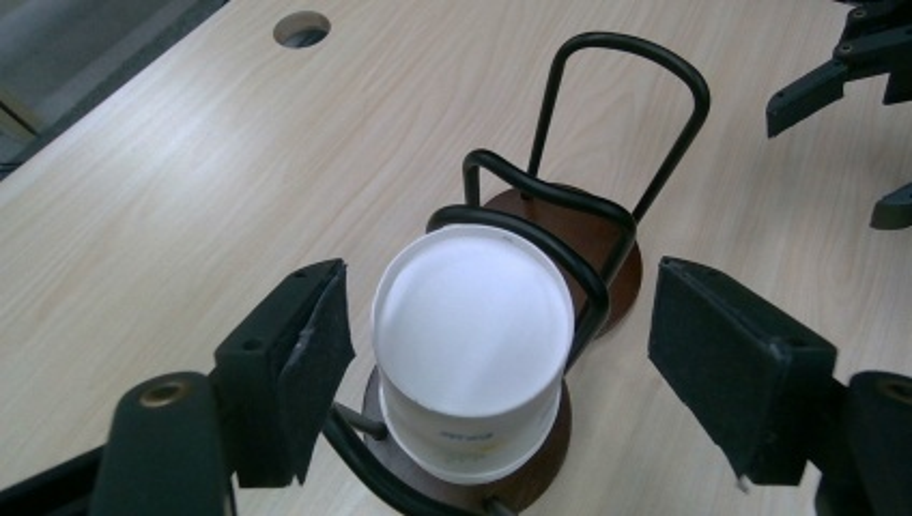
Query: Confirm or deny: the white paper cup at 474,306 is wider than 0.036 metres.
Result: Yes
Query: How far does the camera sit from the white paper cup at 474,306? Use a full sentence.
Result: The distance from the camera to the white paper cup at 474,306 is 13.3 centimetres.
